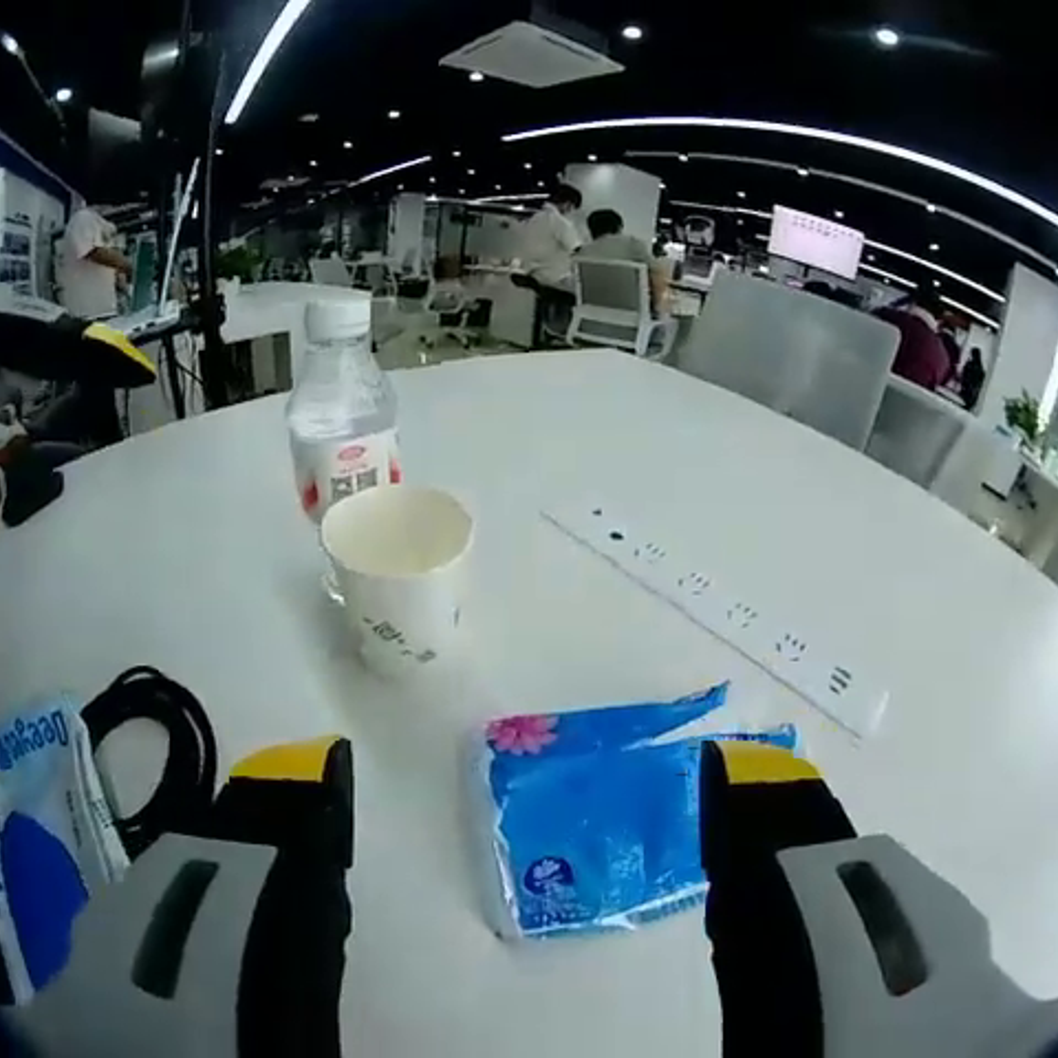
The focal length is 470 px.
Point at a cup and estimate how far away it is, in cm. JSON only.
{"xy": [395, 541], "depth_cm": 21.8}
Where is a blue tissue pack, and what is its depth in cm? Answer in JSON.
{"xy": [591, 821], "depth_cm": 16.1}
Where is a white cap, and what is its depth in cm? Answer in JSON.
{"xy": [336, 318], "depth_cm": 19.4}
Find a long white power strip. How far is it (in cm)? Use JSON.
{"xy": [796, 655], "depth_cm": 26.7}
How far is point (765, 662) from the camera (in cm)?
26.2
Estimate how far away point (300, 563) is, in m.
0.312
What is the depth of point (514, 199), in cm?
436.6
